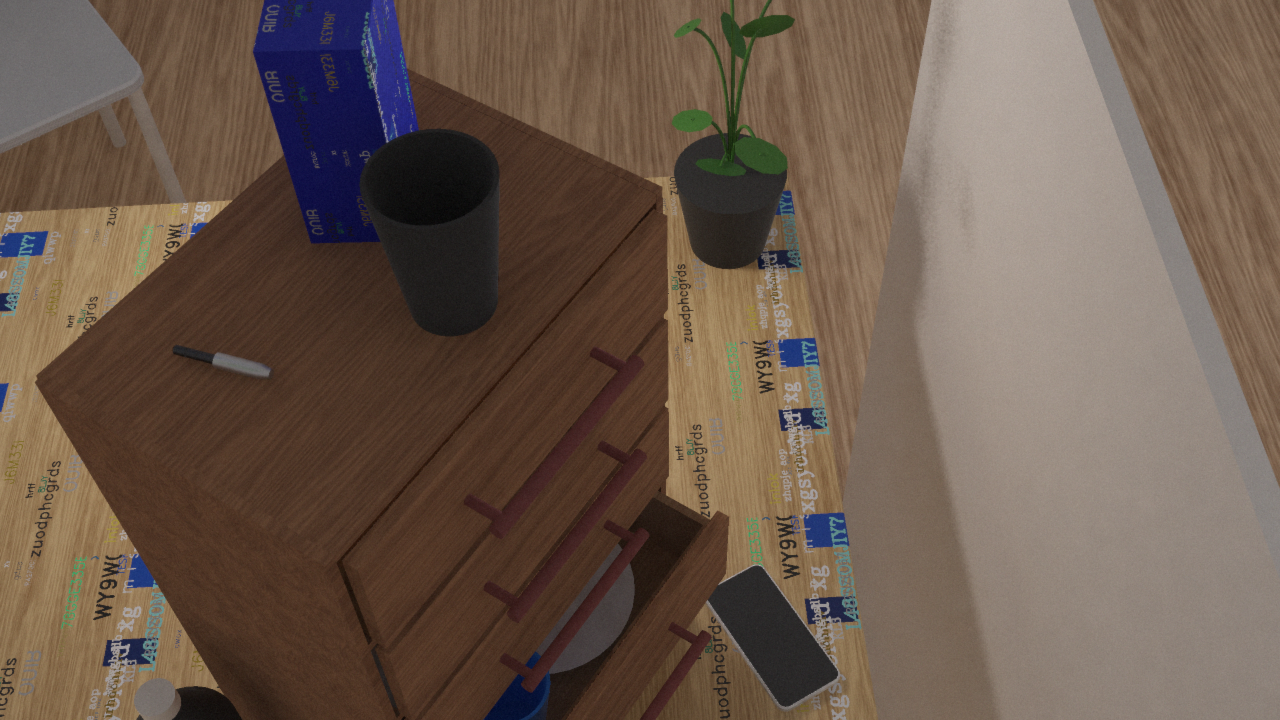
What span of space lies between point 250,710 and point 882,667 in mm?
1177

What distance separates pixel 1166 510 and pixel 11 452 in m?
1.197

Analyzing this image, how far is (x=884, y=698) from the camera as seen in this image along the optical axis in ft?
7.123

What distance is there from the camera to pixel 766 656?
1393 mm

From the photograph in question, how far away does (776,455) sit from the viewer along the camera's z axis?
1543 mm

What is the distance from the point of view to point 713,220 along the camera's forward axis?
5.303ft

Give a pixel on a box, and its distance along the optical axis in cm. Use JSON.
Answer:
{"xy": [333, 102], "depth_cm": 85.8}

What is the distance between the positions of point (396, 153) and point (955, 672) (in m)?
1.091

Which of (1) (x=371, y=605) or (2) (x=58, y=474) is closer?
(1) (x=371, y=605)

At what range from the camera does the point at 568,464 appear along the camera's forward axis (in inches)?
40.56

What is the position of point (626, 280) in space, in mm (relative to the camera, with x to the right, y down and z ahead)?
(-9, -54, 971)

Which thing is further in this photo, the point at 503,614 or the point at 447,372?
the point at 503,614

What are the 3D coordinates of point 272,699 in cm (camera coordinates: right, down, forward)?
(-29.7, 27.5, 115.8)

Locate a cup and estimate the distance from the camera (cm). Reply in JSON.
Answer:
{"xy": [448, 253], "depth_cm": 83.3}

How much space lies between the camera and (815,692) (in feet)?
4.496

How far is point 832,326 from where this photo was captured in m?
2.770

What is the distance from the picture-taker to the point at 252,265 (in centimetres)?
94.8

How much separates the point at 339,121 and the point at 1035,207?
26.17 inches

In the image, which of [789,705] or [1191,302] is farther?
[789,705]
